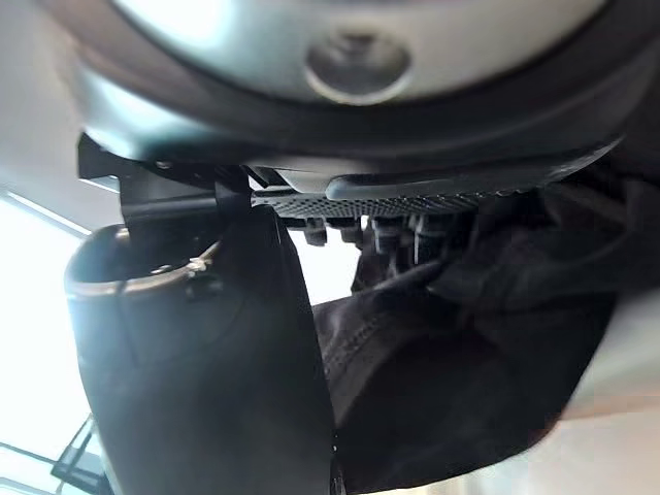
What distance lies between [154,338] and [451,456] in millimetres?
81

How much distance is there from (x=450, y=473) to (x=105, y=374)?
87mm

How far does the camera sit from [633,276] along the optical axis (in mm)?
91

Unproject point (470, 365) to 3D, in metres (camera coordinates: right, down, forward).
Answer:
(0.041, 0.035, 0.095)

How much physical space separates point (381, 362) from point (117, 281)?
0.245 ft

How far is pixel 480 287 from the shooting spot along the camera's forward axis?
105 mm

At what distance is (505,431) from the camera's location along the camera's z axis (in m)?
0.086

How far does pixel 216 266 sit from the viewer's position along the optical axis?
6.0 cm

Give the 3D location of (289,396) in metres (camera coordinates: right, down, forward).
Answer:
(-0.011, 0.033, 0.071)

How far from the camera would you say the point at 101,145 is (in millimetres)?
63

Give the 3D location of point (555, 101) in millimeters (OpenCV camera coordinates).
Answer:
(38, -26, 54)

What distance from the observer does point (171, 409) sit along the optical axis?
60mm

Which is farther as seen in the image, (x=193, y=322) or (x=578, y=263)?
(x=578, y=263)

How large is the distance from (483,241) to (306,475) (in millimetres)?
85

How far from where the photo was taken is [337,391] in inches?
3.78

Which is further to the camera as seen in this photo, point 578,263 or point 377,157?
point 578,263

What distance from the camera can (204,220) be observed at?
6.3 cm

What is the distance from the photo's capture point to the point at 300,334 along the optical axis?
2.95 inches

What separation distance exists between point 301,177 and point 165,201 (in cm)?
2.7

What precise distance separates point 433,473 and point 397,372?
2.7cm
